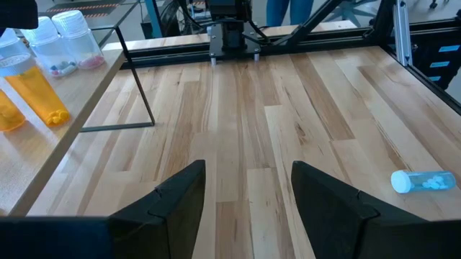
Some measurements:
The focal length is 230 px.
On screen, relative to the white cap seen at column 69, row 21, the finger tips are lower.
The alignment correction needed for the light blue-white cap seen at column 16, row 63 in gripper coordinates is 18 cm to the left and 4 cm up.
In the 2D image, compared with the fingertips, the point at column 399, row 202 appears lower.
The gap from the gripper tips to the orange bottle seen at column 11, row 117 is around 23 cm.
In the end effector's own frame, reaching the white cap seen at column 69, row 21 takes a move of 19 cm to the left, 8 cm up and 19 cm forward.
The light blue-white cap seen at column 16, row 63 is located 20 cm from the end effector's fingertips.
